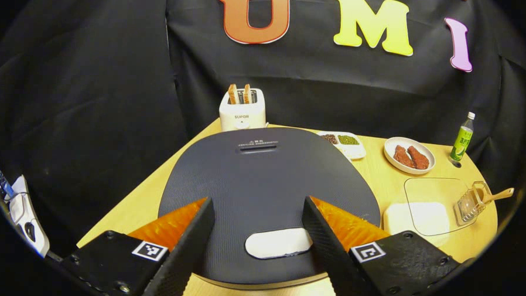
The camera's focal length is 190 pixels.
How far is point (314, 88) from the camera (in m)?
0.679
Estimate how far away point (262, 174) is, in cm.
18.4
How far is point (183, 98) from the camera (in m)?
0.813
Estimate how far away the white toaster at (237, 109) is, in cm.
50.2
